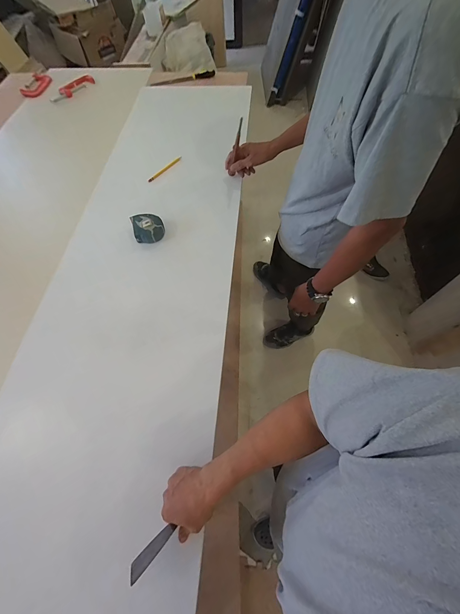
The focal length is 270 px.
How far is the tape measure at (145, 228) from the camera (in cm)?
77.7
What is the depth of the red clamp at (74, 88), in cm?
122.3
